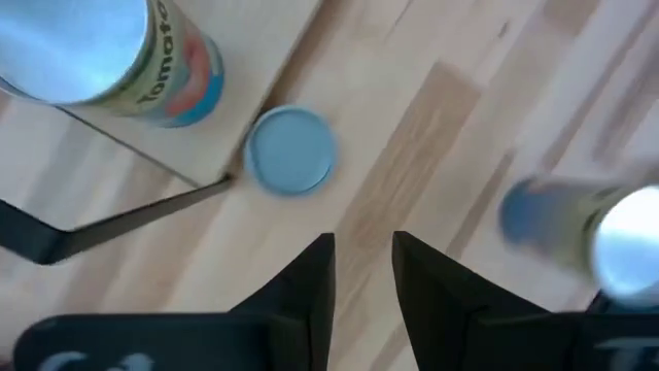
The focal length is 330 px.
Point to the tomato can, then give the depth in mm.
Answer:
[88, 46], 121 mm

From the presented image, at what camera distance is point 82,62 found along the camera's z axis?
4.77 inches

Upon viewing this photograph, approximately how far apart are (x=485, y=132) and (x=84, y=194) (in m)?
0.33

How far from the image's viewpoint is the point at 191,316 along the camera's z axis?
1.41 inches

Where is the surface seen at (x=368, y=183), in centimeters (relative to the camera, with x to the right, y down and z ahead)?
(2.9, -0.4, 27.5)

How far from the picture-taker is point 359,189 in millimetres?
275

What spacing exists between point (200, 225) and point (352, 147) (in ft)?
0.46

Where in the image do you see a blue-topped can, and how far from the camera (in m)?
(291, 149), 0.244 m

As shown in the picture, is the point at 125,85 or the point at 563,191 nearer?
the point at 125,85

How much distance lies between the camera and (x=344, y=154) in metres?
0.27

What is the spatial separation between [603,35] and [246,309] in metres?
0.36

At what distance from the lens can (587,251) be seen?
0.19 metres

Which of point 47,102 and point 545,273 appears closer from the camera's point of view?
point 47,102

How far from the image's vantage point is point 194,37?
16.6 cm

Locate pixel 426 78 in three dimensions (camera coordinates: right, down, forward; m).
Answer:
(0.076, -0.089, 0.270)

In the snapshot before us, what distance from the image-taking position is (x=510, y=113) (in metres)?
0.28

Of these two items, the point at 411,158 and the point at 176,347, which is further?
the point at 411,158

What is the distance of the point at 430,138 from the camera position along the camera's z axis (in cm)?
27.5
